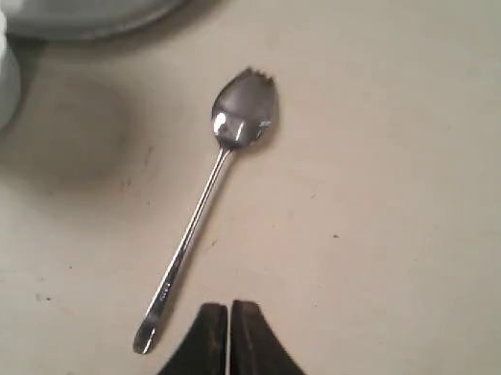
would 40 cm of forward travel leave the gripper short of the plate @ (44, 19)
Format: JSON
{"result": false}
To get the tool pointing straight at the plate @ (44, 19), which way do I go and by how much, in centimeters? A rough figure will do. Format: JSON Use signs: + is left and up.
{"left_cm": 13, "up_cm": 8}
